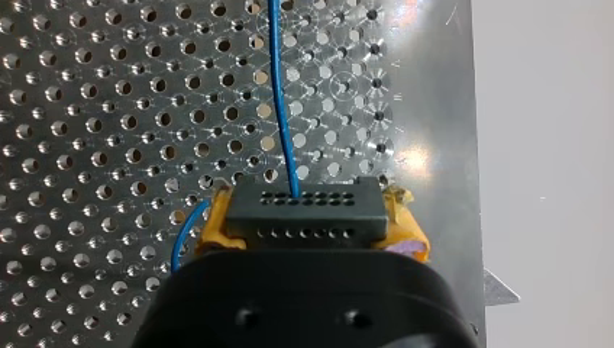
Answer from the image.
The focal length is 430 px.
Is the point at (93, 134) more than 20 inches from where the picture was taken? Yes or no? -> no
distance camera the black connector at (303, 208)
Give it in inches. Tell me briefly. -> Estimated at 4.7 inches.
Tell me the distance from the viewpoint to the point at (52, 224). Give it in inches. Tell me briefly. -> 10.8 inches, roughly.
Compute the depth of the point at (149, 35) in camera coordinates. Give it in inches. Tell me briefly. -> Estimated at 10.4 inches.
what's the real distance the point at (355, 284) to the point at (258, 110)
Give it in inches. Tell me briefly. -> Estimated: 8.3 inches.
